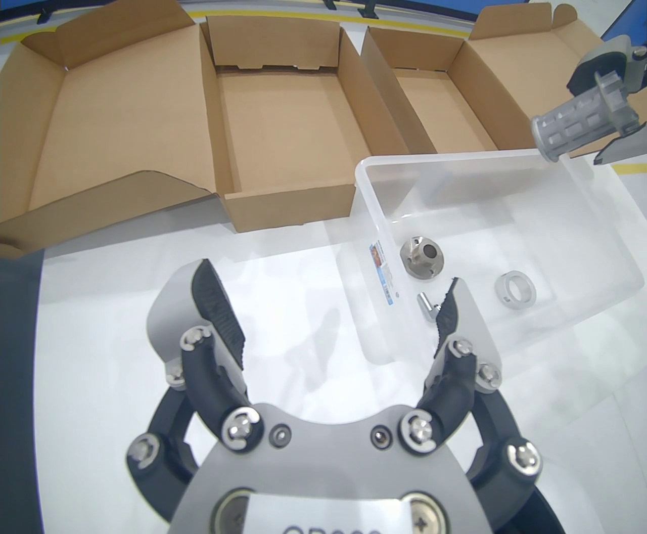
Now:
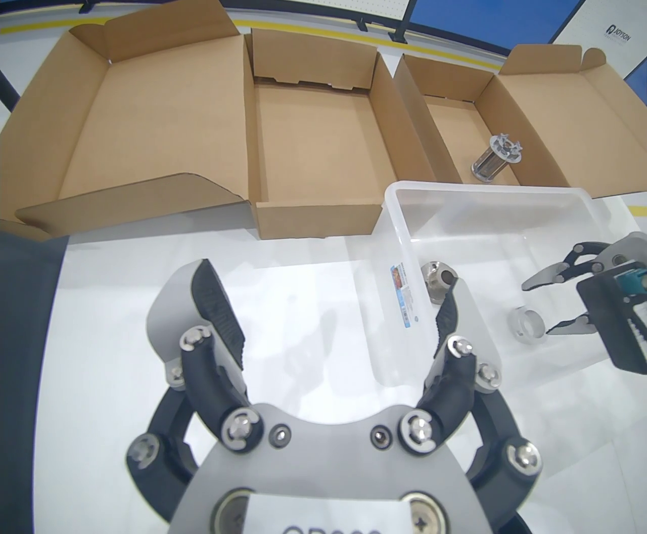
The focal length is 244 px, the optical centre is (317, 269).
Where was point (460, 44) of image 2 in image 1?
[432, 14]
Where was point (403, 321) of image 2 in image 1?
[386, 299]
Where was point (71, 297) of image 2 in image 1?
[54, 311]
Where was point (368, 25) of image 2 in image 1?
[336, 3]
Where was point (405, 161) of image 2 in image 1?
[378, 137]
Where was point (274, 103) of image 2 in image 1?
[238, 91]
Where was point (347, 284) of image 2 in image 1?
[329, 268]
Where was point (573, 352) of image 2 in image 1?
[564, 313]
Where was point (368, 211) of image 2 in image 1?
[343, 191]
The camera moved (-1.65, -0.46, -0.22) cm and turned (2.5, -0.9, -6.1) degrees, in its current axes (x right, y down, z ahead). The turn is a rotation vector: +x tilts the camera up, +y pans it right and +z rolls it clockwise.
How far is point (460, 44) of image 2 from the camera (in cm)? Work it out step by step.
In image 1: (432, 14)
Lens distortion: too large to triangulate
Estimated depth ≈ 134.3 cm
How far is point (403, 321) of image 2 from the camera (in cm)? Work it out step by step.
In image 1: (386, 299)
Lens distortion: small
Corrected for the turn = (386, 299) rotated by (-2.5, 0.9, 6.1) degrees = (386, 317)
Parallax in x = 386 - 403 = -17 px
Pixels from centre = 386 - 317 = 69 px
Depth = (focal length * move right - pixels from centre * move ahead) / parallax = (244 * (-1.65) - 69 * (-0.22)) / (-17) = (-402.6 - (-15.18)) / (-17) = -387.42 / (-17) = 22.8 cm
